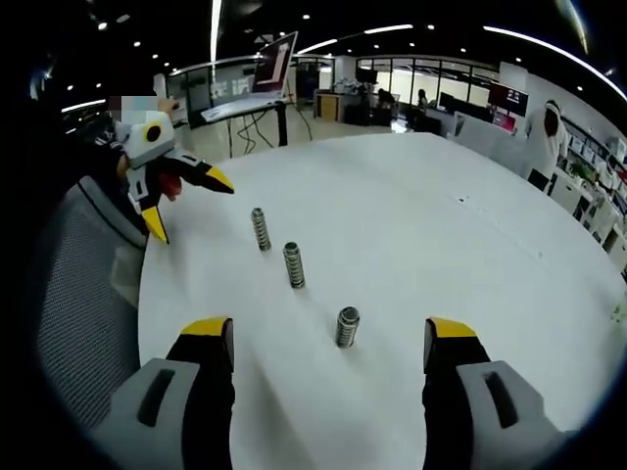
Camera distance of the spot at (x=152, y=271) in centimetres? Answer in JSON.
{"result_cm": 23.0}
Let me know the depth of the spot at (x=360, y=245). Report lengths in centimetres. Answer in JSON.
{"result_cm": 27.0}
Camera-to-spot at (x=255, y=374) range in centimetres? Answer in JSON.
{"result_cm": 14.4}
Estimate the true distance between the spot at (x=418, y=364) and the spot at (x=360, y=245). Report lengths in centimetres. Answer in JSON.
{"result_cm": 16.7}
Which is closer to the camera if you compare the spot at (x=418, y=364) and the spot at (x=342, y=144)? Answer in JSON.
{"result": "spot at (x=418, y=364)"}
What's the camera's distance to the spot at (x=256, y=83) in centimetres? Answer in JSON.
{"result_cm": 66.8}
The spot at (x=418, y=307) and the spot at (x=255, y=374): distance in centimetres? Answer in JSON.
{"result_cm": 17.3}
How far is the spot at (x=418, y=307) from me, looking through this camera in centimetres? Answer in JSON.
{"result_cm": 19.2}
